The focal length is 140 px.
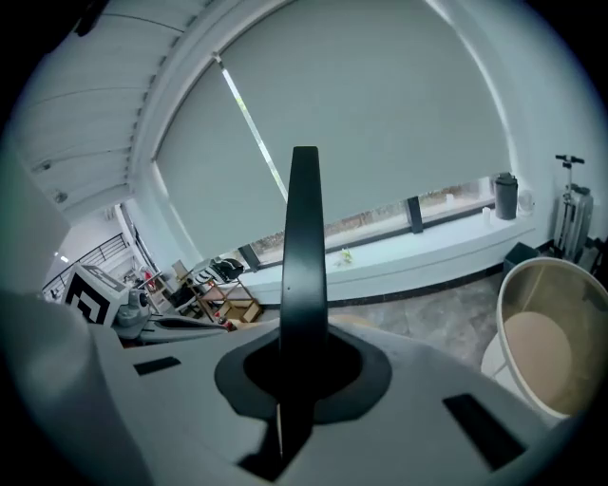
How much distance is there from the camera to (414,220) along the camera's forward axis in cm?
98.6

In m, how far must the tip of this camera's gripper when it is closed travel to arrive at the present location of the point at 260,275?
1.683

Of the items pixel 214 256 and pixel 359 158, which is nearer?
pixel 359 158

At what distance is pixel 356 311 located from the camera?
1.133 meters

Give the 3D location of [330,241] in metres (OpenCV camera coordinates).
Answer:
(0.238, -0.022, 1.439)

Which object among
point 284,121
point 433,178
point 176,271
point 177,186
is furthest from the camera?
point 176,271

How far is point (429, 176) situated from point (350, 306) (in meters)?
1.220

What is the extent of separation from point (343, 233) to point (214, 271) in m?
1.329

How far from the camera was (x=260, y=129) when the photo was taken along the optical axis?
0.955m

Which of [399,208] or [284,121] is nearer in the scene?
[284,121]

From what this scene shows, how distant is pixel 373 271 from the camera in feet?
3.210

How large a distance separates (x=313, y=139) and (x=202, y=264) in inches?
64.80

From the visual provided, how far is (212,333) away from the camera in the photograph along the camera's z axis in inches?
5.42

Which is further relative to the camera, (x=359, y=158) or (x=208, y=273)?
(x=208, y=273)

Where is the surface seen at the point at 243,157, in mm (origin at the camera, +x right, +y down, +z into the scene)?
(-559, -771, 1106)

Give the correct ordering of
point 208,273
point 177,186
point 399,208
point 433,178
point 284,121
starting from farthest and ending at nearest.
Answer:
point 177,186, point 208,273, point 399,208, point 284,121, point 433,178

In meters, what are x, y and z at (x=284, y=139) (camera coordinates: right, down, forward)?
(-0.169, -0.801, 0.950)

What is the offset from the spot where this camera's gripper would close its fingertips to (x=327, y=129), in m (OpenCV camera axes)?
(0.151, -0.851, 0.737)

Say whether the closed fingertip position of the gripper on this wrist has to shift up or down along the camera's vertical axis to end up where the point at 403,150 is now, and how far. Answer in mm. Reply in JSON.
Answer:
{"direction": "up", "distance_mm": 684}

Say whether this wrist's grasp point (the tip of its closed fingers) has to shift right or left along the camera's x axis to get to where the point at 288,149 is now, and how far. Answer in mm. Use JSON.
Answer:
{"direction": "left", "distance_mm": 133}

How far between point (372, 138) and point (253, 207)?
1156mm

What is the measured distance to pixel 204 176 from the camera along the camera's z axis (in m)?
1.318

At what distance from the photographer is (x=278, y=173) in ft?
3.596

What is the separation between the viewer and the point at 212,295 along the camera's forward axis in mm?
1611

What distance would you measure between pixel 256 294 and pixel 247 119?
1.794 m

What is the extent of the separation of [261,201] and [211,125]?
0.967m

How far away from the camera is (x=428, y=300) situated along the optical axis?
86.6 centimetres
